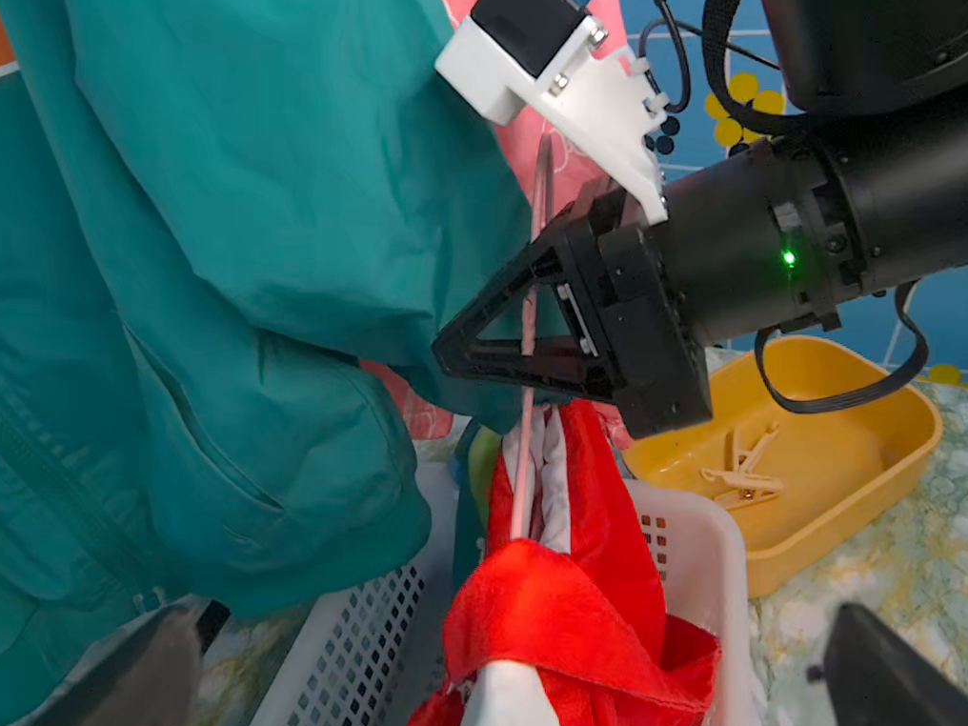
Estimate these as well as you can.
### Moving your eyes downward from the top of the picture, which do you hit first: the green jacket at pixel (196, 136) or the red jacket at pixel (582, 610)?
The green jacket.

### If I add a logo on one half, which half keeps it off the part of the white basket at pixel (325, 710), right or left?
Right.

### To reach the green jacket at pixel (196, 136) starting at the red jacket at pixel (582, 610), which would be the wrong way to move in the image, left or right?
Right.

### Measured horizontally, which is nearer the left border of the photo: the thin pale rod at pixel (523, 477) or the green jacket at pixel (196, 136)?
The green jacket.

